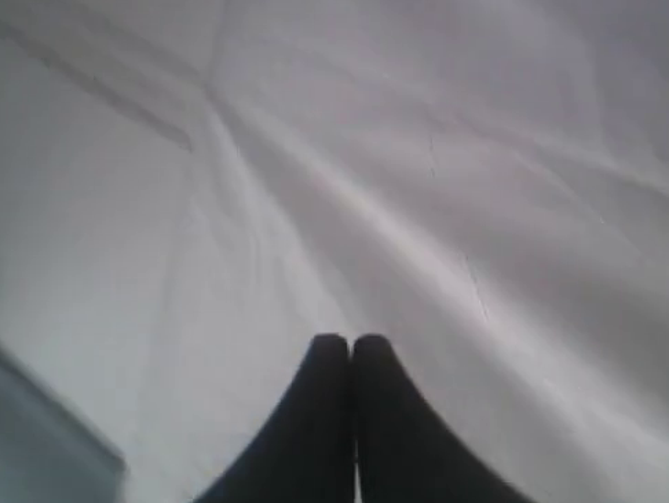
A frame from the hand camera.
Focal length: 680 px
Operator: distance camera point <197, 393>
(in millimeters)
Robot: Looks like 956 millimeters.
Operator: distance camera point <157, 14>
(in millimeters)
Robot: Looks like 909 millimeters.
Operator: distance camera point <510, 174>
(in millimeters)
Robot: Looks like 777 millimeters.
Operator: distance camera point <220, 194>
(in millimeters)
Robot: Looks like 913 millimeters.
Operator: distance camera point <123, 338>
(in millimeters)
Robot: Looks like 996 millimeters.
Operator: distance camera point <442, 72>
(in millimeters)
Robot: Looks like 787 millimeters.
